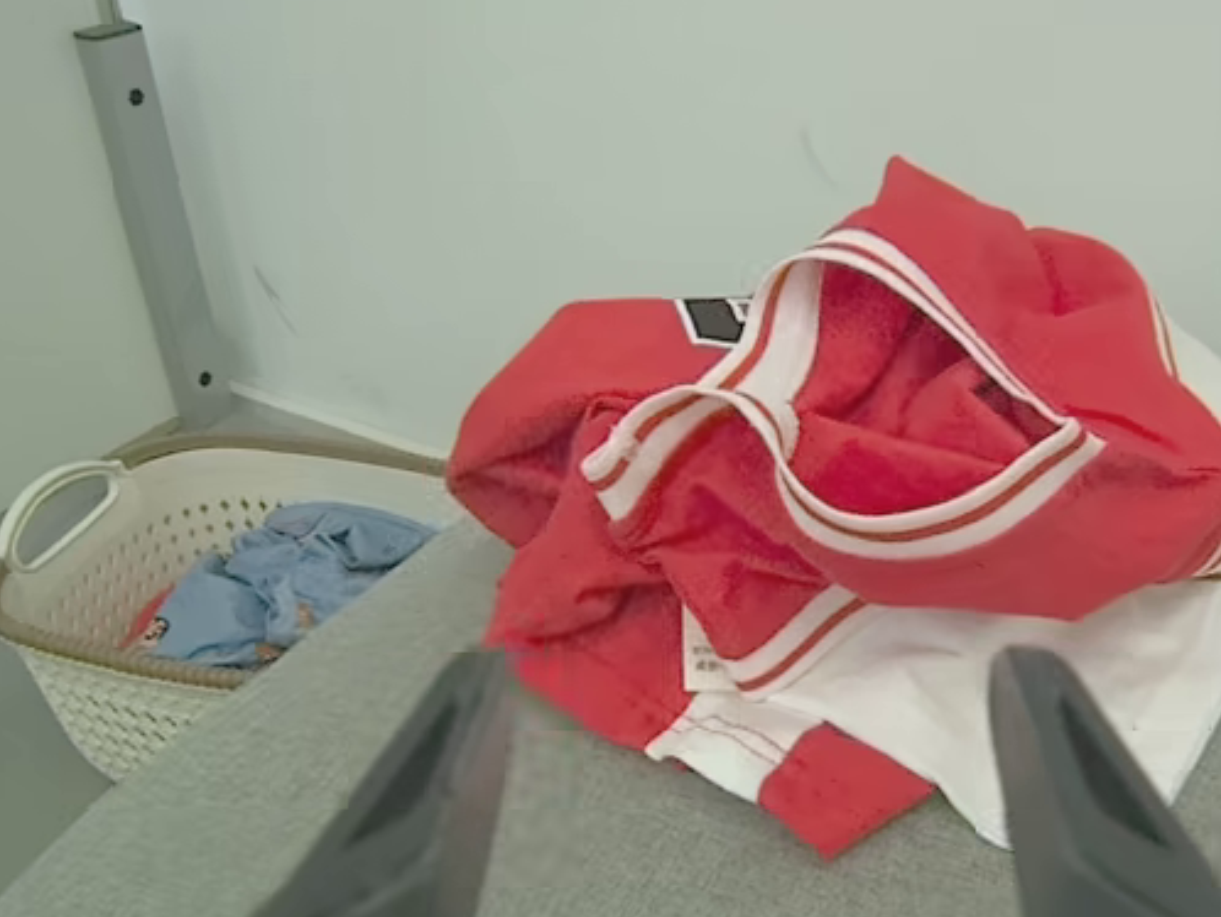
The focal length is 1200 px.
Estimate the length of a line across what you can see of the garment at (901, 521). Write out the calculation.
Actual size ≈ 21.5 cm
Edge pixels: (565, 308), (1218, 722)
Size in the image = √((1218 - 565)² + (722 - 308)²) = 773 px
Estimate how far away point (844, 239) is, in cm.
33.0
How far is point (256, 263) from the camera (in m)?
0.918
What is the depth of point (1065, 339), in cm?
33.0
